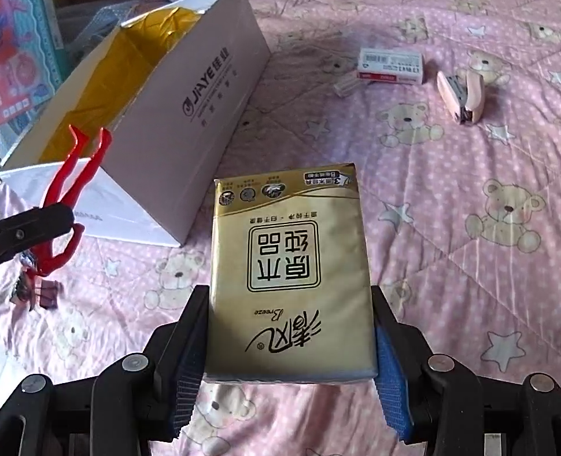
Checking: how far is the pack at pixel x=291, y=275 from my camera right now?
about 4.2 in
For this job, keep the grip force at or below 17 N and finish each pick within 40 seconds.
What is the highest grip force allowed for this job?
The highest grip force allowed is 17 N.
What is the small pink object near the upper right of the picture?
It looks like a small pink stapler.
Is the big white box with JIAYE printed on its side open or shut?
The box is open at the top.
The spot at x=554, y=227 — depth?
about 8.1 in
Determine the distance from the spot at x=76, y=173 to the pack at pixel x=291, y=275.
about 7.1 in
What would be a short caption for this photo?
Gold tissue pack between gripper jaws
The spot at x=443, y=337 or the spot at x=93, y=70: which one is nearer the camera?
the spot at x=443, y=337
